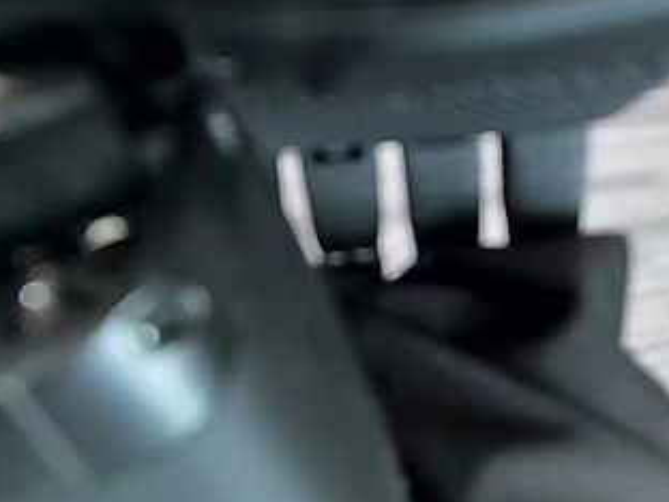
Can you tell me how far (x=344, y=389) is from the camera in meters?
0.08

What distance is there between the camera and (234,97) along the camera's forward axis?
7.1cm

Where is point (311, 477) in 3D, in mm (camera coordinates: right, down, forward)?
(-2, 23, 72)

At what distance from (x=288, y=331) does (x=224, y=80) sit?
2.7cm

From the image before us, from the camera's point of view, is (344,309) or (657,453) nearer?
(657,453)

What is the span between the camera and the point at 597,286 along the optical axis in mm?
123

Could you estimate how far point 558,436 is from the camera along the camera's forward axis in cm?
10.6

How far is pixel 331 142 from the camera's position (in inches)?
4.19

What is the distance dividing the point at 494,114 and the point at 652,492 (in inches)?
2.57

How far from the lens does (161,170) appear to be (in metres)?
0.06

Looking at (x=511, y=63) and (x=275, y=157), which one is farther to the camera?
(x=275, y=157)

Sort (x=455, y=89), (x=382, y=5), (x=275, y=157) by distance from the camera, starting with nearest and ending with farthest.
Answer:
1. (x=382, y=5)
2. (x=455, y=89)
3. (x=275, y=157)

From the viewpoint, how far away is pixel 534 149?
0.13 m

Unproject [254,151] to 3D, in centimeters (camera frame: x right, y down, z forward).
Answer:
(-0.9, -1.1, 7.4)

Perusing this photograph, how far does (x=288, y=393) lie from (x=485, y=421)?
0.05m

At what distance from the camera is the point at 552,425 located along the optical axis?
0.11 meters

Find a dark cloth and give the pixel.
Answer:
(577,490)

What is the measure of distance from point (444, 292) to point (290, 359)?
0.228 feet
